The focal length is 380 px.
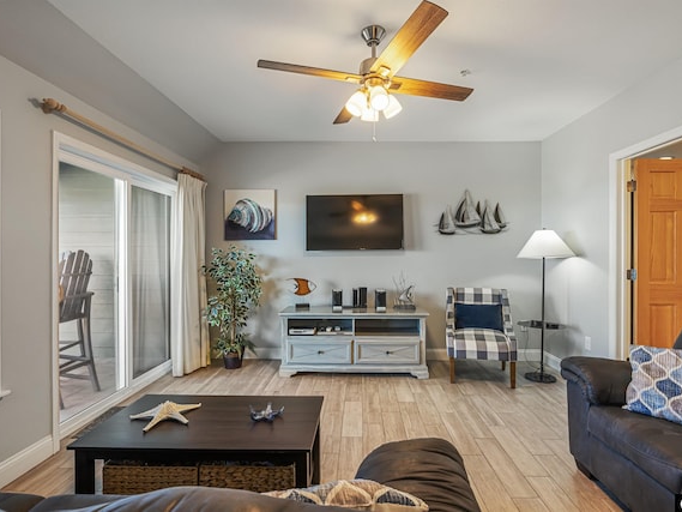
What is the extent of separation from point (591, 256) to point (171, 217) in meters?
4.18

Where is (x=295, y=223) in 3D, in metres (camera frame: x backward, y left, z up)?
(-4.57, 0.54, 0.39)

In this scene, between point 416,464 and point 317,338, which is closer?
point 416,464

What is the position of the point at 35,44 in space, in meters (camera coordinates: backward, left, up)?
(-2.11, 1.66, 1.15)

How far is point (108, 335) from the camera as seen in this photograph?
10.6ft

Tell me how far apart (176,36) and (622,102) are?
133 inches

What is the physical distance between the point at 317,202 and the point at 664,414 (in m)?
3.51

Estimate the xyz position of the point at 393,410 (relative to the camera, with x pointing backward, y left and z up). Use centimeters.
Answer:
(-301, -42, -123)

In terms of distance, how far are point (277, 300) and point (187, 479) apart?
297cm

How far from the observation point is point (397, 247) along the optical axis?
4359 mm

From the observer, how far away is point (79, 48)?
7.60 ft

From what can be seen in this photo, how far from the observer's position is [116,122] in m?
3.01

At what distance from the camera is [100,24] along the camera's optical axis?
2204mm

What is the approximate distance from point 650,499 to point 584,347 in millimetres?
2328

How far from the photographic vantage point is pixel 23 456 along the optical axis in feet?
7.16

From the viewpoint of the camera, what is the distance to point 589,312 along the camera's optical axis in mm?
3515

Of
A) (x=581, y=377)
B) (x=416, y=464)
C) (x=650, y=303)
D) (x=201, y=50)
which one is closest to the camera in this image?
(x=416, y=464)

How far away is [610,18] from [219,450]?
297 centimetres

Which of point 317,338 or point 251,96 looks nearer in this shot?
point 251,96

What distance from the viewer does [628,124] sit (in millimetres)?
2996

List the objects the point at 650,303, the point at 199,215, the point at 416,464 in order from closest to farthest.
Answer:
the point at 416,464 → the point at 650,303 → the point at 199,215

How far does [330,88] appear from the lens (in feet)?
9.92
